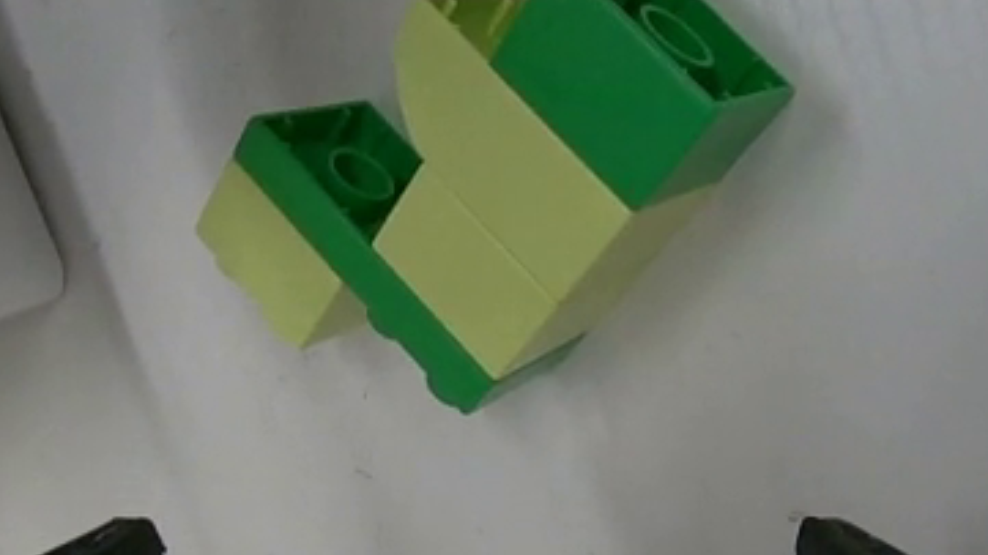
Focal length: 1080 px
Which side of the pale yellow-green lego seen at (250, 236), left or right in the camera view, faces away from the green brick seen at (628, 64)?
Left.

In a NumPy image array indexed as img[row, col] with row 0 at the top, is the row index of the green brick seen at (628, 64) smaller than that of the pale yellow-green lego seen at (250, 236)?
Yes.

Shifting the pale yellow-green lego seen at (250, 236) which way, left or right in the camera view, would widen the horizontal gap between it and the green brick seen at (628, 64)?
Left.

